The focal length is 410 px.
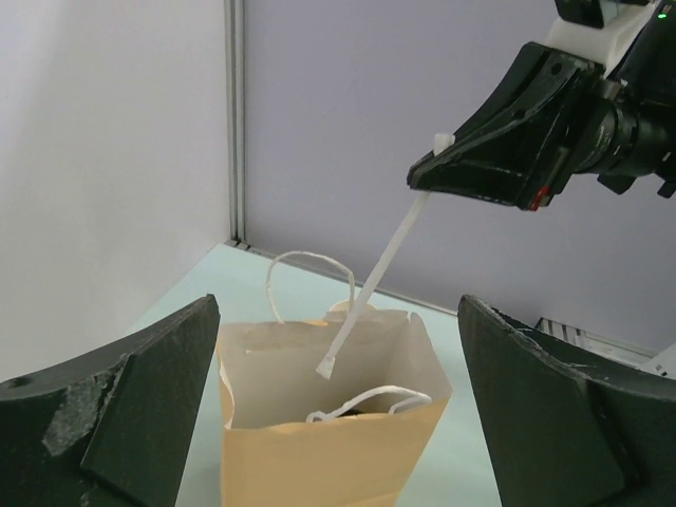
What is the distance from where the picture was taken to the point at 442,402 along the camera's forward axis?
38.5 cm

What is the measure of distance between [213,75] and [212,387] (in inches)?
21.63

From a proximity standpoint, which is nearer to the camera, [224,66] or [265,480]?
[265,480]

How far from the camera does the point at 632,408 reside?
0.199 ft

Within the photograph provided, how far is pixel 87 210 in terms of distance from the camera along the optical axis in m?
0.563

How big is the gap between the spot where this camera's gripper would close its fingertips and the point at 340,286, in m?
0.746

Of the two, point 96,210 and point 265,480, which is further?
point 96,210

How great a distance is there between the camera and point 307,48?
74.5 centimetres

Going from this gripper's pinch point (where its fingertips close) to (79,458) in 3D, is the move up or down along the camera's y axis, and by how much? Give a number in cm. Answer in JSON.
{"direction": "down", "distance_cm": 1.7}

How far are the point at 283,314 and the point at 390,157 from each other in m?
0.368

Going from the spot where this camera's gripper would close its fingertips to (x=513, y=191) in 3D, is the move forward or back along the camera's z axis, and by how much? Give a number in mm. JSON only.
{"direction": "forward", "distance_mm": 149}

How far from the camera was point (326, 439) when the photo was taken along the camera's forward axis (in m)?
0.367

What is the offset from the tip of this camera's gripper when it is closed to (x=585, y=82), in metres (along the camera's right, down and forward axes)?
(0.154, -0.126, 0.106)

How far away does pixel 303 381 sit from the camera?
49.9 centimetres

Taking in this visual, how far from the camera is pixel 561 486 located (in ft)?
0.266

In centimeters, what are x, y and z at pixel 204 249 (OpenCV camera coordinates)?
(-30.0, -1.5, 90.0)

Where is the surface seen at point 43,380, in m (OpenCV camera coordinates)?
(-0.056, 0.023, 0.076)

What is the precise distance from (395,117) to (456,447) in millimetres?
571

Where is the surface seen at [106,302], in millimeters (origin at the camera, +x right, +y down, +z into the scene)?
(-374, 73, 650)

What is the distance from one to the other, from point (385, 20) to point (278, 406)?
62.5cm

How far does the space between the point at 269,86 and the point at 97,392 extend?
814 mm

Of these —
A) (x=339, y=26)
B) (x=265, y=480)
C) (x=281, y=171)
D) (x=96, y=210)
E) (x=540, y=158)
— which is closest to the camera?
(x=540, y=158)

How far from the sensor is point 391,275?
93.7cm

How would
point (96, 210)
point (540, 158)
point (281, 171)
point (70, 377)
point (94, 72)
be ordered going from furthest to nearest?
point (281, 171), point (96, 210), point (94, 72), point (540, 158), point (70, 377)

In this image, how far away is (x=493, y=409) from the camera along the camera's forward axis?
0.114m

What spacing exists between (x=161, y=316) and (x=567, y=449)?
78.0 cm
